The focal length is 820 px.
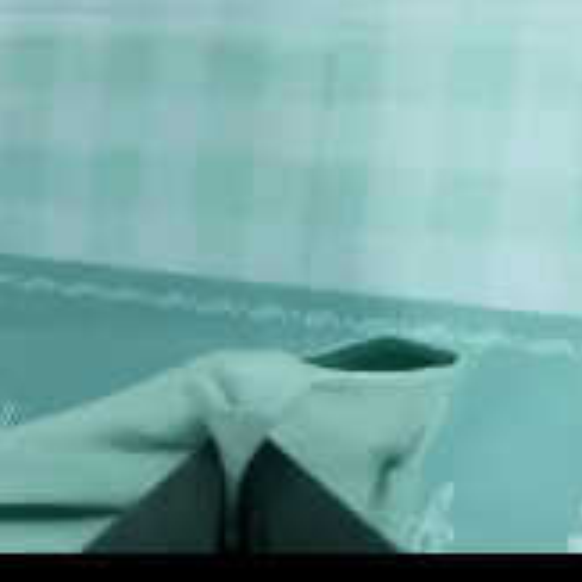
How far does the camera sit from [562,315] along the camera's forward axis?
1.660ft

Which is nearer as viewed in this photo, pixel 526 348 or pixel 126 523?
pixel 126 523

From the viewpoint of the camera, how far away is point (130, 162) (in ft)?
1.868

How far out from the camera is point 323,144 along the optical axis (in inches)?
21.30

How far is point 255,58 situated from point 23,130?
0.588 feet

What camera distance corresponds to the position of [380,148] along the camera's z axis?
53.3 centimetres

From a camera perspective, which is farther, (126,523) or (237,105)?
(237,105)

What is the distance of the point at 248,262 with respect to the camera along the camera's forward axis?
551 millimetres

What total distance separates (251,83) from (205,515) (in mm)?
444

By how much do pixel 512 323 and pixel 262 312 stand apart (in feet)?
0.517

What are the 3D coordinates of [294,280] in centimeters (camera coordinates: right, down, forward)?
(0.2, -0.7, 54.3)

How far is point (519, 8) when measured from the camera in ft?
1.691

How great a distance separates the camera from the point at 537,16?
1.684 ft

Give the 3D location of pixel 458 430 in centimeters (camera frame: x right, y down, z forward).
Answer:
(10.1, 8.5, 50.5)

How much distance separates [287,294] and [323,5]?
0.629 feet

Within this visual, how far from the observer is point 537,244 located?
0.510 meters

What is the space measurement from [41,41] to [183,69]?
0.370 ft

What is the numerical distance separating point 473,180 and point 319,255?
10.7 cm

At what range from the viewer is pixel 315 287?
540 millimetres

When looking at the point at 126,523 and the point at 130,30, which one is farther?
the point at 130,30

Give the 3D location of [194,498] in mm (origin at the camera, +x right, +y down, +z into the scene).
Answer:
(-18, 39, 152)
